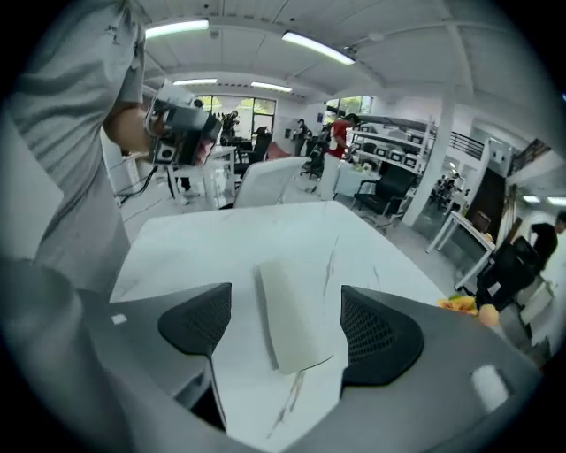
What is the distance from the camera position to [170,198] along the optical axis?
198.7 centimetres

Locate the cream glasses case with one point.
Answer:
(290, 320)

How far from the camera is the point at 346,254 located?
31.6cm

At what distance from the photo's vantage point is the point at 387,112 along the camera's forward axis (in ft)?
16.517

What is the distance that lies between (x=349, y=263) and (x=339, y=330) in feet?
0.524

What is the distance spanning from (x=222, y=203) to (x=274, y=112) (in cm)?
498.6

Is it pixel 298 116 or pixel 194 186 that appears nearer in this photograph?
pixel 194 186

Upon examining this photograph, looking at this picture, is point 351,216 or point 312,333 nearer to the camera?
point 312,333

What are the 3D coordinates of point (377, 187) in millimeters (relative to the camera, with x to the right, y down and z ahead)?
(1453, -490, 1790)

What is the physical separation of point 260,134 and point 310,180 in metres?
1.947

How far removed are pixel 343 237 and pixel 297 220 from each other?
0.147 m

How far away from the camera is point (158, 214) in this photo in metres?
1.596

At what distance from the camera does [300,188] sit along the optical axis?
9.708 feet

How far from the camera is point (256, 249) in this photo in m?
0.300

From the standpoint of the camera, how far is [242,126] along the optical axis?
4703 millimetres

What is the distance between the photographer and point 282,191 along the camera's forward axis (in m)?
0.838

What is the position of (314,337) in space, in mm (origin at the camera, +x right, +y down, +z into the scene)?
(47, 177, 159)
